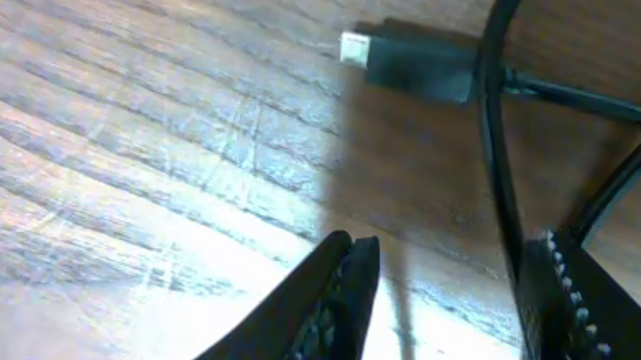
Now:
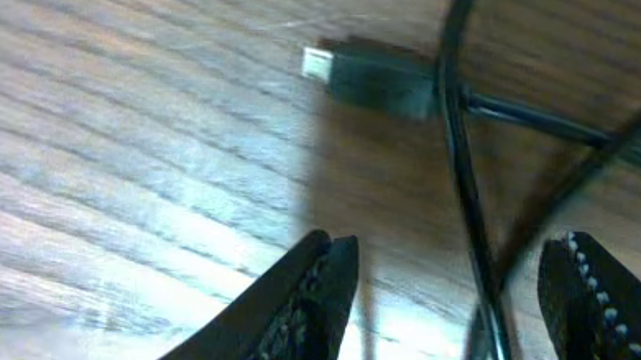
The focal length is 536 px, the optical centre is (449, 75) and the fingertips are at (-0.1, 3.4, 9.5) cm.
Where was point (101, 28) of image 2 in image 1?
out of view
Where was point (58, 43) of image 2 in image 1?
[123, 3]
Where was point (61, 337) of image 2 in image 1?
[129, 295]
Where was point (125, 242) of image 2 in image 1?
[188, 203]
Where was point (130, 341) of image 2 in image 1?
[194, 301]
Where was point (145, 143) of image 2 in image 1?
[208, 105]
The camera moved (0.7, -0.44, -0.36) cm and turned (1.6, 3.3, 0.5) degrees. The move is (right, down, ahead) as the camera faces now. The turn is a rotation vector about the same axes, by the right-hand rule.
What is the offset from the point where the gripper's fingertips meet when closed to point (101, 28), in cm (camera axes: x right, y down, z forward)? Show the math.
In image 1: out of view, so can't triangulate
Depth ≈ 10.8 cm
Right of the camera = (x - centre x) * depth / focal length = (101 - 449) * 10.8 / 536 = -7.0 cm
Down from the camera = (y - centre y) * depth / focal length = (28 - 75) * 10.8 / 536 = -0.9 cm
From the fingertips = (right, down, depth) - fingertips = (-7.0, -0.9, 10.8) - (-0.1, 3.4, 9.5) = (-6.9, -4.3, 1.3) cm
Between the fingers? no
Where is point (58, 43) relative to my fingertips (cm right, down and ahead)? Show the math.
In image 1: (123, 3)
Lens distortion: small
With the camera's turn undone = (123, 3) rotated by (-1.6, -3.3, -0.5) degrees = (80, 19)
Parallax in y = 19 - 43 = -24 px
Pixels from centre = 19 - 75 = -56 px
Depth = (focal length * move down - pixels from centre * move ahead) / parallax = (536 * (-0.44) - (-56) * (-0.36)) / (-24) = (-235.84 - 20.16) / (-24) = -256 / (-24) = 10.7 cm
Right of the camera = (x - centre x) * depth / focal length = (58 - 449) * 10.7 / 536 = -7.8 cm
Down from the camera = (y - centre y) * depth / focal length = (43 - 75) * 10.7 / 536 = -0.6 cm
From the fingertips = (right, down, depth) - fingertips = (-7.8, -0.6, 10.7) - (-0.1, 3.4, 9.5) = (-7.7, -4.0, 1.2) cm
Between the fingers? no
